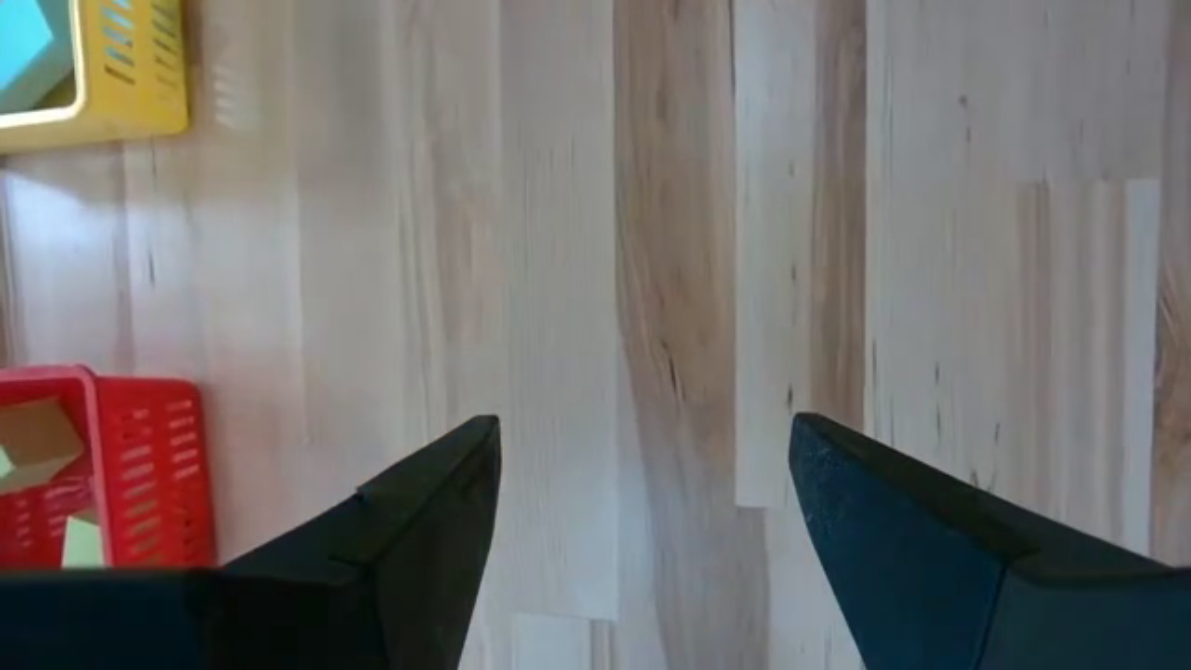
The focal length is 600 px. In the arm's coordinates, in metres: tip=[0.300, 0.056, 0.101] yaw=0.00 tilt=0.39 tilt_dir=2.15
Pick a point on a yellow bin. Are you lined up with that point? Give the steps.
Yellow bin: at (121, 103)
Spot straight below the gripper: (697, 386)
Gap right in the image ≈ -0.209 m
Gap up in the image ≈ 0.106 m
Image right, in the arm's axes = (cos(yaw), sin(yaw)) = (cos(0.00), sin(0.00)) = (1.000, 0.000)
Image up, in the arm's axes = (-sin(yaw), cos(yaw)) = (0.000, 1.000)
Move = gap right × image right + gap up × image up = -0.209 × (1.000, 0.000) + 0.106 × (0.000, 1.000) = (-0.209, 0.106) m
New position = tip + move = (0.300, 0.056) + (-0.209, 0.106) = (0.091, 0.162) m
Distance to move = √((-0.209)² + 0.106²) = 0.234 m
Lined up (within 0.02 m)? 0.234 ≥ 0.02, so no
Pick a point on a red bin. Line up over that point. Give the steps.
Red bin: at (138, 477)
Spot straight below the gripper: (697, 386)
Gap right in the image ≈ -0.207 m
Gap up in the image ≈ -0.035 m
Image right, in the arm's axes = (cos(yaw), sin(yaw)) = (cos(0.00), sin(0.00)) = (1.000, 0.000)
Image up, in the arm's axes = (-sin(yaw), cos(yaw)) = (0.000, 1.000)
Move = gap right × image right + gap up × image up = -0.207 × (1.000, 0.000) + (-0.035) × (0.000, 1.000) = (-0.207, -0.035) m
New position = tip + move = (0.300, 0.056) + (-0.207, -0.035) = (0.093, 0.021) m
Distance to move = √((-0.207)² + (-0.035)²) = 0.210 m
Lined up before the move (within 0.02 m)? 0.210 ≥ 0.02, so no
